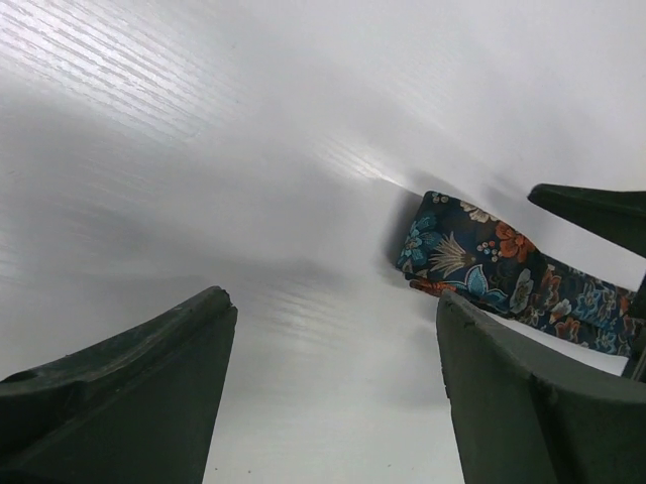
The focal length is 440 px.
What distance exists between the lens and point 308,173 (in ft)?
0.63

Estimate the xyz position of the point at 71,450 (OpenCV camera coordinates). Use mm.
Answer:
(-37, 31, 66)

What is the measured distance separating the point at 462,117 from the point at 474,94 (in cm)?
1.4

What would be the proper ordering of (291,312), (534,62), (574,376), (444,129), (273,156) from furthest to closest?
(534,62) > (444,129) > (291,312) > (273,156) > (574,376)

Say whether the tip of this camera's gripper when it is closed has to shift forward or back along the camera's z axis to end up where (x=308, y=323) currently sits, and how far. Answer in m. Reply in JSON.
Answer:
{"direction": "forward", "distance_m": 0.062}

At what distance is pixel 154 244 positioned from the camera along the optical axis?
0.544 feet

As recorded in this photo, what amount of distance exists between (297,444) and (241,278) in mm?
99

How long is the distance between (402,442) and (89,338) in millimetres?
195

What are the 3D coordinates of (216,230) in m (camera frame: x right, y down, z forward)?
(-0.042, -0.005, 0.177)

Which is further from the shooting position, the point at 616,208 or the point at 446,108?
the point at 446,108

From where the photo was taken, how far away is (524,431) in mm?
70

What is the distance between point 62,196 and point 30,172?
0.035ft

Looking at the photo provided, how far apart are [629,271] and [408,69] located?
318mm

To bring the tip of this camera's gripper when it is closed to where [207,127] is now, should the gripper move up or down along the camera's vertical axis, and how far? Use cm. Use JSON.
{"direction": "up", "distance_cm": 6.1}

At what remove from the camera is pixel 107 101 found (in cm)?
14.7

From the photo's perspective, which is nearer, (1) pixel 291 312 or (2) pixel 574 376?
(2) pixel 574 376

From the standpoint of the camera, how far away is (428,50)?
20.9cm

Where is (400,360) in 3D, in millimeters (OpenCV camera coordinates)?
(45, 69, 250)

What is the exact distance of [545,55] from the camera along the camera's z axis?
0.25 meters

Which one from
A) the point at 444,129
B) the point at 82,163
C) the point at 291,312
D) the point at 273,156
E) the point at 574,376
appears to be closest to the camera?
the point at 574,376

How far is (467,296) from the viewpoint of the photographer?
0.656 ft

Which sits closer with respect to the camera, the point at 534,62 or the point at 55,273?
the point at 55,273

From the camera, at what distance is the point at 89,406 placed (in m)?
0.07

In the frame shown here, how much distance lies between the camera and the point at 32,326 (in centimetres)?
15.2

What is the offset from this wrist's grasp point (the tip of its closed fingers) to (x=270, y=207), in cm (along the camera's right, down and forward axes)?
(-2.6, -3.3, 3.7)

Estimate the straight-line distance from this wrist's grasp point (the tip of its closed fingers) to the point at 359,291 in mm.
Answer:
75
